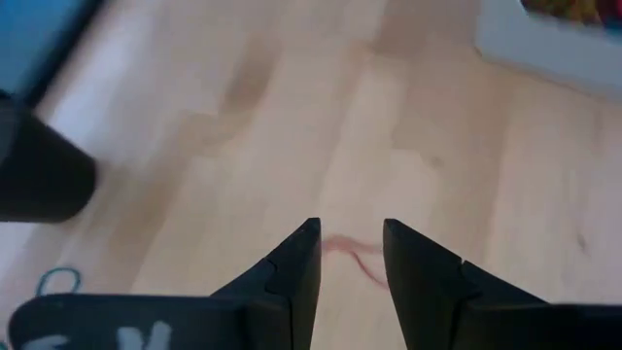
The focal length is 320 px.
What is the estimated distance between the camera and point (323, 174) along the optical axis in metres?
0.291

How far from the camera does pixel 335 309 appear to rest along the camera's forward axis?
0.250 metres

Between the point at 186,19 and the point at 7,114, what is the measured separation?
21.9cm

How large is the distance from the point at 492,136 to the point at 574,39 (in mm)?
90

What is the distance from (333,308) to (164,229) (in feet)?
0.576

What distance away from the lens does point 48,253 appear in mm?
315

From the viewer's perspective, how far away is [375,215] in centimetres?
27.0

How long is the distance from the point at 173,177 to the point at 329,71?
195 mm

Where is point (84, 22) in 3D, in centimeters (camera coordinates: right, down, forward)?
(-31.1, -21.0, 42.1)

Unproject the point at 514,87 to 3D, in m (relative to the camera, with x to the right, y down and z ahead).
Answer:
(0.185, -0.084, 0.287)

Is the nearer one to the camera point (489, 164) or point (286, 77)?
point (489, 164)

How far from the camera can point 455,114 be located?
289 mm

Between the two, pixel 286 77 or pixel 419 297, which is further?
pixel 286 77

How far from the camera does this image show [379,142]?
0.292 metres

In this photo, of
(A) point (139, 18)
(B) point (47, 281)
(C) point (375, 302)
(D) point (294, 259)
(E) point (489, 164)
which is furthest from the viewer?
(A) point (139, 18)

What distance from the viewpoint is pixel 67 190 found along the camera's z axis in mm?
298

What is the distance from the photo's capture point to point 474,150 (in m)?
0.274

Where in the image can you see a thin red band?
(340, 241)
